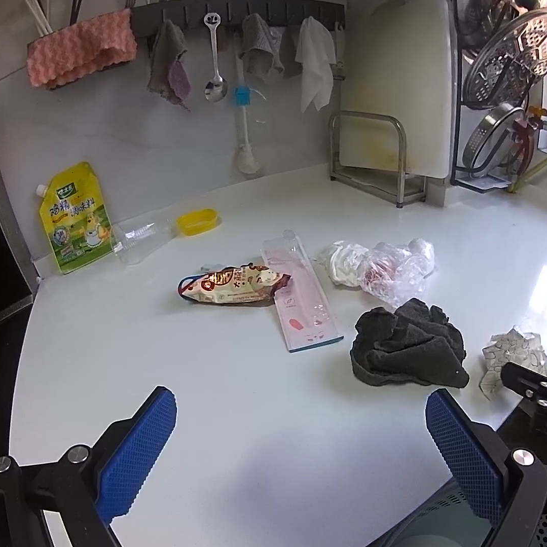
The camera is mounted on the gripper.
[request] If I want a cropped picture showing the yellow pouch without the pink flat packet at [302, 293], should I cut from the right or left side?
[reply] right
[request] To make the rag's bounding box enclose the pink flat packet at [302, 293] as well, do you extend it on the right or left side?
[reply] left
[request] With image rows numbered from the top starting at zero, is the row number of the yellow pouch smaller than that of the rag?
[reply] yes
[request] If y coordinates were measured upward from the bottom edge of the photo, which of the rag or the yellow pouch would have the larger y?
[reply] the yellow pouch
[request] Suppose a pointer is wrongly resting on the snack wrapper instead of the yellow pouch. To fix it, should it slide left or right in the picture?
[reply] left
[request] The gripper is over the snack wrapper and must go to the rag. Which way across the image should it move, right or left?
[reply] right
